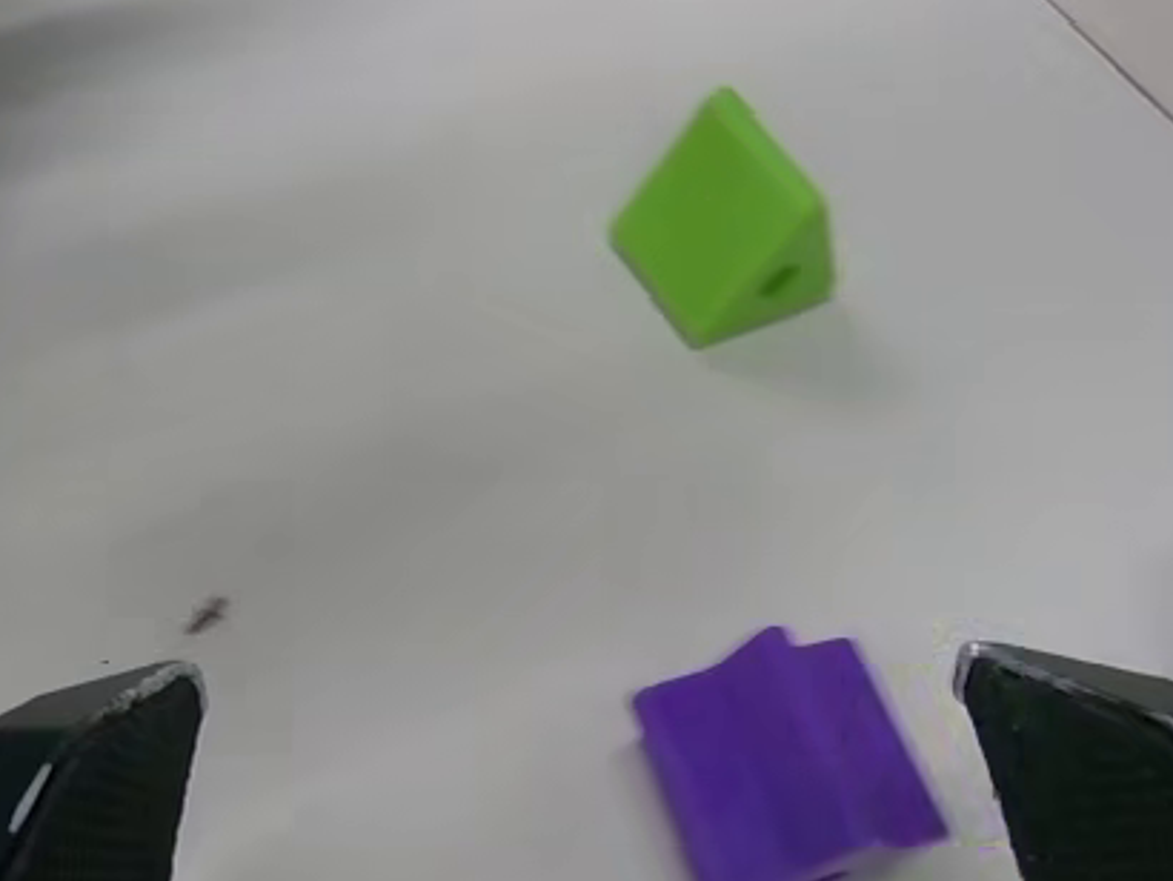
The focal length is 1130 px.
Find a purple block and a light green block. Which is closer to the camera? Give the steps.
Purple block: pixel (791, 782), depth ≈ 12.7 cm
Light green block: pixel (725, 230), depth ≈ 18.5 cm
Compare the depths: 12.7 < 18.5
Answer: purple block
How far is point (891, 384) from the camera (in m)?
0.195
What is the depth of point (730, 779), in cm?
13.1
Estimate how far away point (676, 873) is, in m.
0.145
